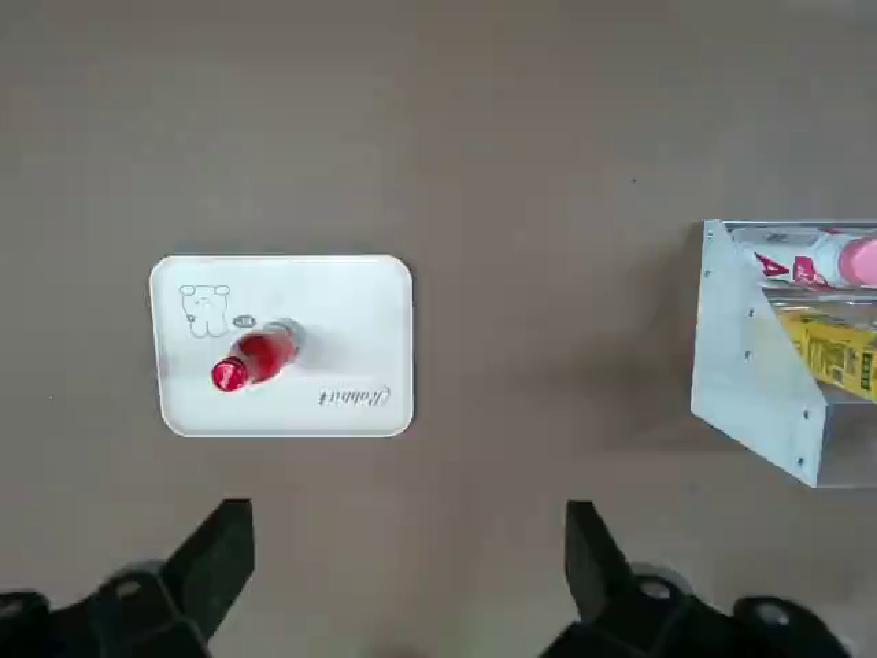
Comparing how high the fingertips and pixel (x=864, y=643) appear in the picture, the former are higher.
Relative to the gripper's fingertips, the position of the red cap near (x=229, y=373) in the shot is higher.
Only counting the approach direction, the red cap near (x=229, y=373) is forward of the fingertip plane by 30.3 cm.
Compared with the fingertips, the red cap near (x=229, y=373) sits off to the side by 18.1 cm to the left.
